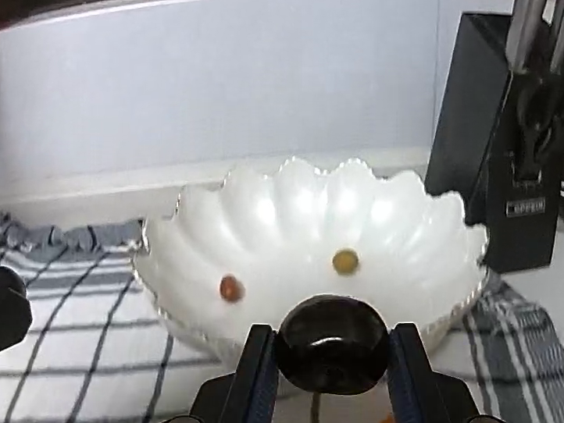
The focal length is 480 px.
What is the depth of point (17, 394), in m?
0.30
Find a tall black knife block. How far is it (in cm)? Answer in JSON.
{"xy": [480, 137], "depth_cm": 39.5}
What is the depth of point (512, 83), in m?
0.34
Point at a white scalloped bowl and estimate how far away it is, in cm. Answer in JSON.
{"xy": [276, 232], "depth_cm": 48.1}
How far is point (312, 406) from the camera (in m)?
0.31
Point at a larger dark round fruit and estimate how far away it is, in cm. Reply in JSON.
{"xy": [332, 345], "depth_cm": 11.1}
